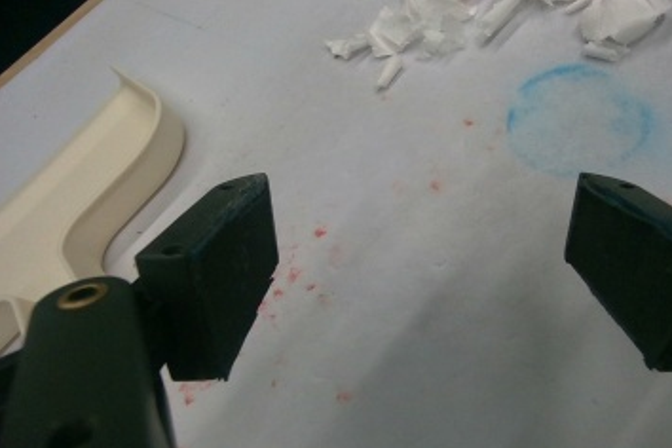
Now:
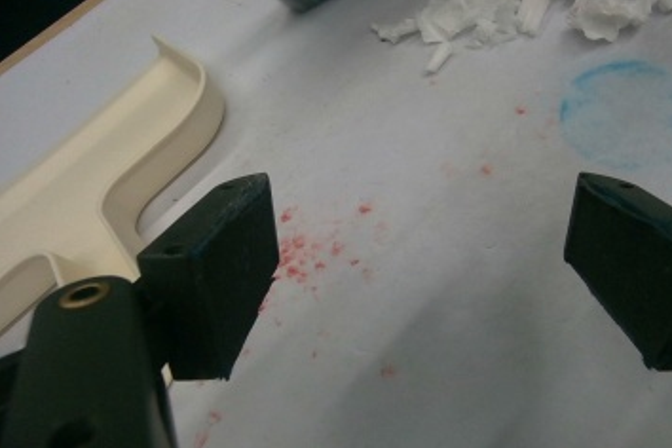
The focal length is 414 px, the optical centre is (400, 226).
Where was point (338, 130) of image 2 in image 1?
[294, 152]
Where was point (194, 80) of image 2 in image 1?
[152, 109]
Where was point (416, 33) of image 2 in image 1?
[367, 48]
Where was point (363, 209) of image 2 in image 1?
[318, 233]
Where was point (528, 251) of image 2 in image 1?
[477, 267]
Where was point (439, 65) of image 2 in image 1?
[390, 80]
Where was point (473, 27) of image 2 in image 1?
[421, 39]
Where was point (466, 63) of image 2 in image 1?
[416, 76]
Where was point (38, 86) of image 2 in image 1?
[6, 122]
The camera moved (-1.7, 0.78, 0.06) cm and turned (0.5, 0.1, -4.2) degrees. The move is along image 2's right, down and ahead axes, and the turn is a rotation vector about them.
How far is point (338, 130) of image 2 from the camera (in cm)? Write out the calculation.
In image 1: (294, 152)
Lens distortion: small
With the camera's turn undone = (294, 152) rotated by (-0.5, -0.1, 4.2) degrees = (299, 148)
Shift in x = 299 - 338 = -39 px
Pixels from centre = 299 - 400 = -101 px
Depth = (focal length · move right - pixels from centre · move ahead) / shift = (414 · (-1.7) - (-101) · 0.06) / (-39) = (-703.8 - (-6.06)) / (-39) = -697.74 / (-39) = 17.9 cm
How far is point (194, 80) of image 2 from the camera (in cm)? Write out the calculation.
In image 1: (152, 109)
Lens distortion: small
With the camera's turn undone = (152, 109) rotated by (-0.5, -0.1, 4.2) degrees = (161, 95)
Shift in x = 161 - 194 = -33 px
Pixels from centre = 161 - 400 = -239 px
Depth = (focal length · move right - pixels from centre · move ahead) / shift = (414 · (-1.7) - (-239) · 0.06) / (-33) = (-703.8 - (-14.34)) / (-33) = -689.46 / (-33) = 20.9 cm
